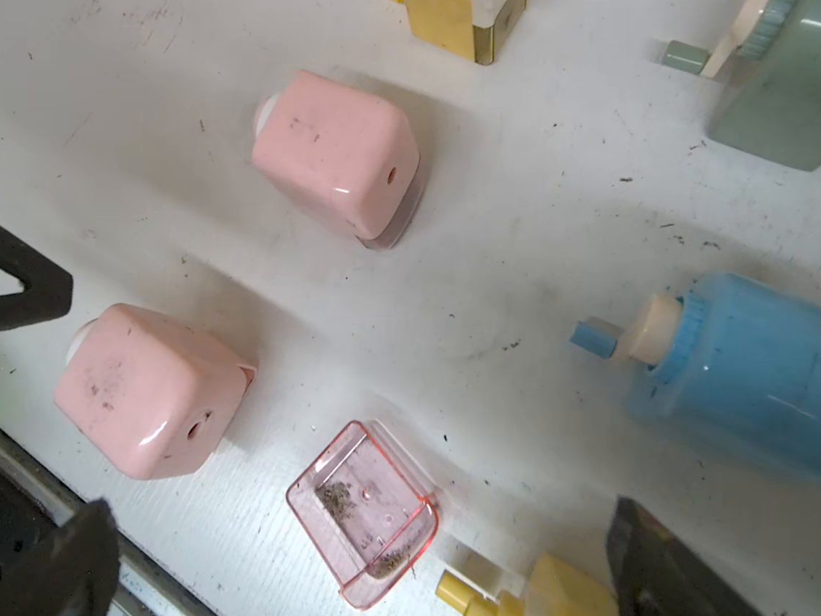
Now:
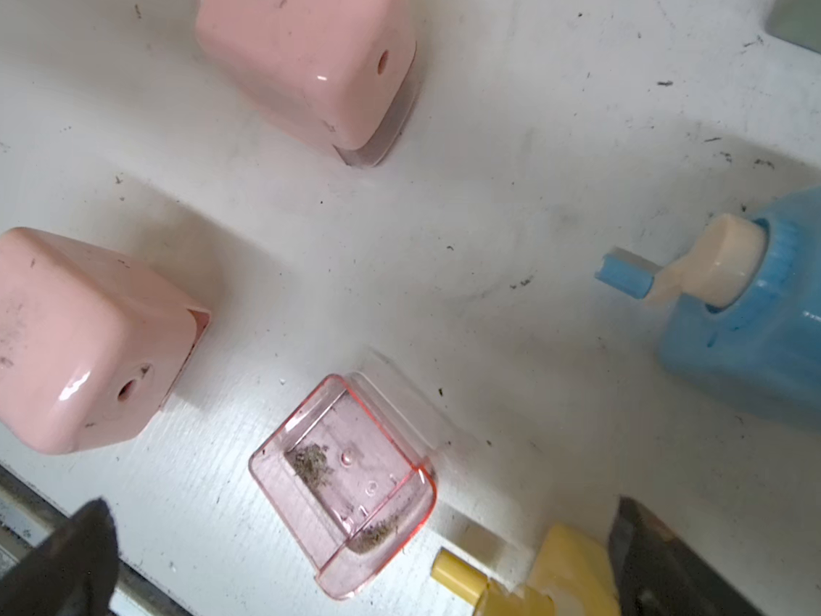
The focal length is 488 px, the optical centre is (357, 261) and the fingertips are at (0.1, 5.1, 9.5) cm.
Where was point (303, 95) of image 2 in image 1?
[331, 202]
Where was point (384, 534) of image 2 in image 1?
[398, 561]
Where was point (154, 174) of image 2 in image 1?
[212, 255]
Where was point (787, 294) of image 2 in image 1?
[693, 356]
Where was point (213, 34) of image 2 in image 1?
[264, 160]
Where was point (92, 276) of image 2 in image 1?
[170, 340]
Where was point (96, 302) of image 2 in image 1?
[175, 361]
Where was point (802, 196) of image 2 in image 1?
[710, 278]
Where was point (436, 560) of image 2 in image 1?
[441, 581]
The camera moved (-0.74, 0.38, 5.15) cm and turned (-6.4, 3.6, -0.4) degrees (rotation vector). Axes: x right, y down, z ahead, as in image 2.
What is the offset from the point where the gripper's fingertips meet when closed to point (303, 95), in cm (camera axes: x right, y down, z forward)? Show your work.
Same point in image 1: (331, 202)
Lens distortion: small, but non-square pixels can throw off triangulation
Depth by eye ≈ 17.4 cm
Right of the camera ≈ -1.9 cm
Down from the camera ≈ -5.5 cm
Offset = (right, down, depth) − fingertips = (-1.9, -5.5, 17.4) − (0.1, 5.1, 9.5) = (-2.0, -10.6, 7.9) cm
Is that point where the fingertips would close? no
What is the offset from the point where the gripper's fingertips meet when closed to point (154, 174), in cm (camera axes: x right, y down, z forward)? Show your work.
Same point in image 1: (212, 255)
Lens distortion: small, but non-square pixels can throw off triangulation
Depth by eye ≈ 25.3 cm
Right of the camera ≈ -10.5 cm
Down from the camera ≈ -4.2 cm
Offset = (right, down, depth) − fingertips = (-10.5, -4.2, 25.3) − (0.1, 5.1, 9.5) = (-10.6, -9.3, 15.8) cm
Is that point where the fingertips would close? no
